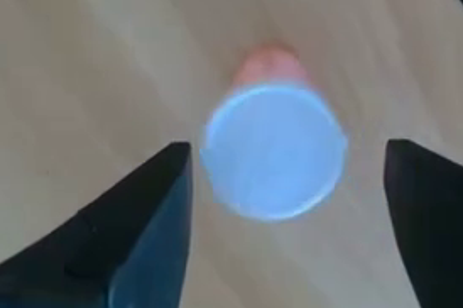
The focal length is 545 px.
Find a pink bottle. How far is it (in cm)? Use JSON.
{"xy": [274, 146], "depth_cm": 10.1}
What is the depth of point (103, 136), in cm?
16.7
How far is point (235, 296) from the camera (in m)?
0.175
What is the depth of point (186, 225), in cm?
9.5
